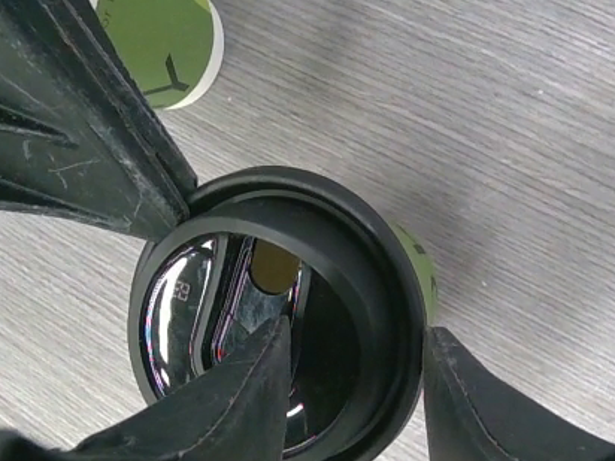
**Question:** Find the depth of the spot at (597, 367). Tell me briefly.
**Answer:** Estimated at 227 millimetres.

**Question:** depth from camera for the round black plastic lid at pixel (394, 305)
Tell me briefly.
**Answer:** Depth: 145 millimetres.

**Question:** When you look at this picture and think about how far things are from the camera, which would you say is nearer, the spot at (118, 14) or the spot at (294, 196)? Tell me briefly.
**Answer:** The spot at (294, 196), by the look of it.

